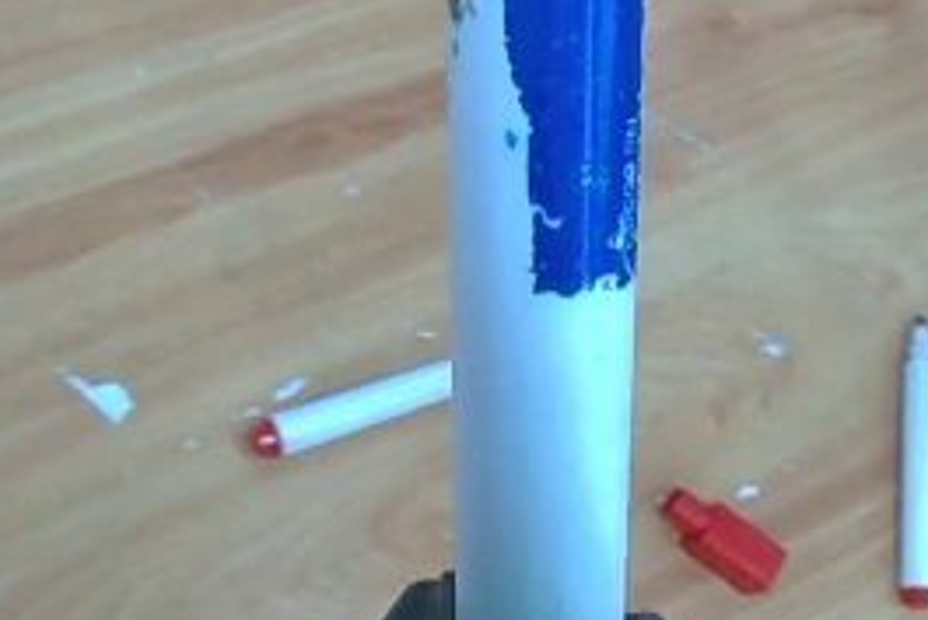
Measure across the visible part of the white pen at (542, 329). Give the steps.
Actual span ~ 1.4 cm
Opposite edges: (453, 329), (635, 329)
Span in pixels = 635 - 453 = 182 px
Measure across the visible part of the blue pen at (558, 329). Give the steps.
Actual span ~ 1.4 cm
Opposite edges: (453, 329), (635, 329)
Span in pixels = 635 - 453 = 182 px
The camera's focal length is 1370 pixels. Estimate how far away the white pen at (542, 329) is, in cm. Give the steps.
Depth = focal length * actual span / span in pixels = 1370 * 1.4 / 182 = 10.5 cm
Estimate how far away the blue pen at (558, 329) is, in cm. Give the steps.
Depth = focal length * actual span / span in pixels = 1370 * 1.4 / 182 = 10.5 cm
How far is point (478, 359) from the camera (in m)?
0.106
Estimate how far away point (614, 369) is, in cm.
10.7
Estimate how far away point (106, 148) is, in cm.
31.6
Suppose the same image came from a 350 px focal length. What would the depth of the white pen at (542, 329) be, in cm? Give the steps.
Depth = focal length * actual span / span in pixels = 350 * 1.4 / 182 = 2.7 cm
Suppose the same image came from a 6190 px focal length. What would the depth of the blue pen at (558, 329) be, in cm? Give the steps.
Depth = focal length * actual span / span in pixels = 6190 * 1.4 / 182 = 47.6 cm
